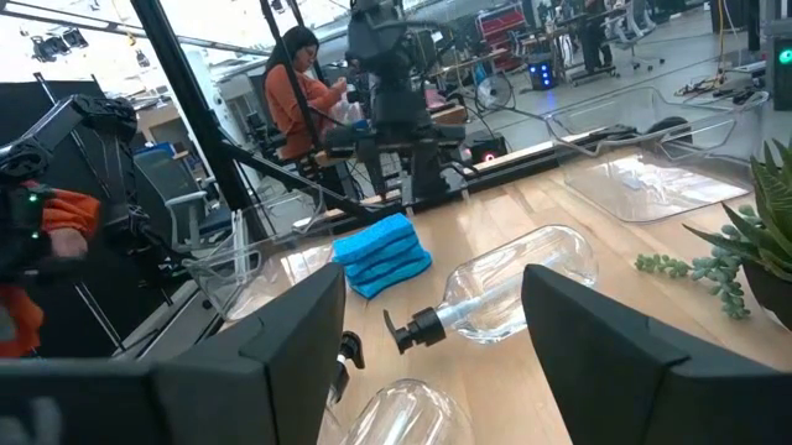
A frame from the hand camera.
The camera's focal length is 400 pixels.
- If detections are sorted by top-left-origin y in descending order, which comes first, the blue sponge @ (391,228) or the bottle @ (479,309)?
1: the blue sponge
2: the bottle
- 2
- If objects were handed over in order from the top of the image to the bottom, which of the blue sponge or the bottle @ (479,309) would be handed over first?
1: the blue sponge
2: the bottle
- 1
